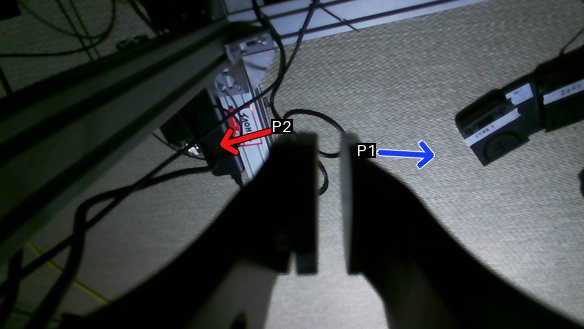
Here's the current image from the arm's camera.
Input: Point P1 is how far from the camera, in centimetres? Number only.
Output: 72.2
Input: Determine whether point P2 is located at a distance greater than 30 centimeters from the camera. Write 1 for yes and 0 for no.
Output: 1
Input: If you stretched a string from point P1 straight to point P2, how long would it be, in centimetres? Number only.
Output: 45.8
